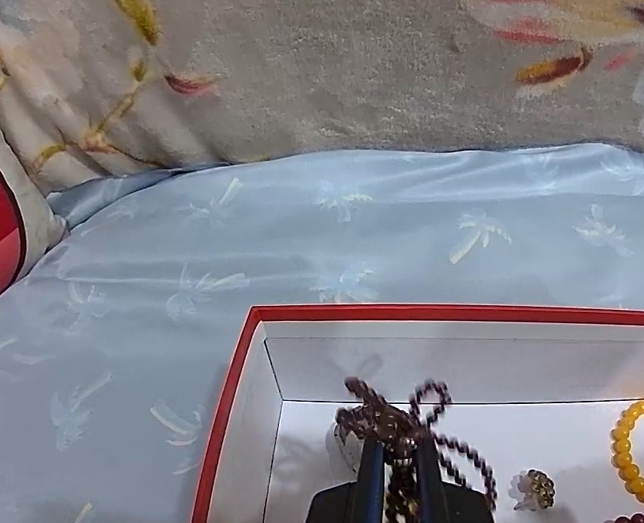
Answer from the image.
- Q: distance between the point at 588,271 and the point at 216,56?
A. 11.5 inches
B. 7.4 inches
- A
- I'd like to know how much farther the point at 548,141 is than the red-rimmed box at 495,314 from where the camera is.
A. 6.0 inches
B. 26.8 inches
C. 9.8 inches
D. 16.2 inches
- A
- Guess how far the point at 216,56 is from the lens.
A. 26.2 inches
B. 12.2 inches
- B
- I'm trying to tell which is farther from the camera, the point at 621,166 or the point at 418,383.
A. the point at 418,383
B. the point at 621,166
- B
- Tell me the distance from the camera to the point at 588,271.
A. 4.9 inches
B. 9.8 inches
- B
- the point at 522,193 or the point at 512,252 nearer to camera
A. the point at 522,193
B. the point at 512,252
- B
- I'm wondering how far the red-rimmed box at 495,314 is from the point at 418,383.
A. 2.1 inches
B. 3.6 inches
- A
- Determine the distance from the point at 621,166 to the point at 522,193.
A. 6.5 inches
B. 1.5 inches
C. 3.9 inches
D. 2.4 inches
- C
